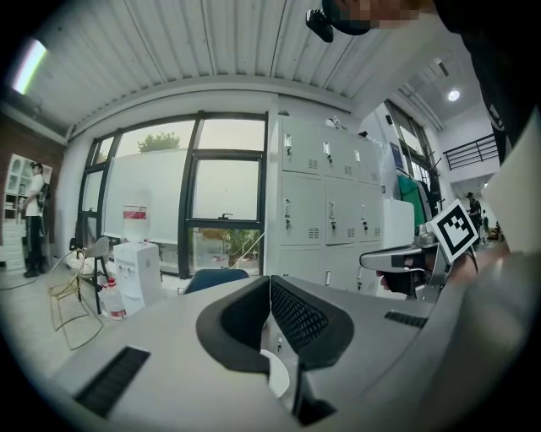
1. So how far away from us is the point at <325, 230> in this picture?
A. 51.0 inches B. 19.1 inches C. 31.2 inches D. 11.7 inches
C.
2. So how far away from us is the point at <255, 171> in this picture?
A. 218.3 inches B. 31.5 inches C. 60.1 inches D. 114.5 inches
C.
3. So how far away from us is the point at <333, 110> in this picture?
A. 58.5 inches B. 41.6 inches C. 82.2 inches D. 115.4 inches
A.
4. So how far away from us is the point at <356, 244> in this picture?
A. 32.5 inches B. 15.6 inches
A.
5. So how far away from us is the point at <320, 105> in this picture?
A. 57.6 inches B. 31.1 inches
A.
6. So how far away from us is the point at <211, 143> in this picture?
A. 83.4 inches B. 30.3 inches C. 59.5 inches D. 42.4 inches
C.
